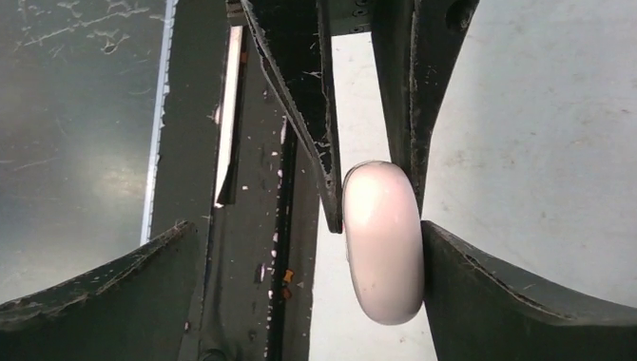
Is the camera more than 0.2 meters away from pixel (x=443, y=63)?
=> No.
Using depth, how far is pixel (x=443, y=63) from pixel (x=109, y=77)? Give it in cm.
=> ~37.2 centimeters
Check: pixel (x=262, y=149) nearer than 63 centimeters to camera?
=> Yes.
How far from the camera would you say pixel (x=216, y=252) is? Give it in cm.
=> Around 34.8 centimeters.
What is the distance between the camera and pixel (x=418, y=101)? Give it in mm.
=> That's 122 millimeters.
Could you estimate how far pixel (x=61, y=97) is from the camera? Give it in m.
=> 0.403 meters from the camera.
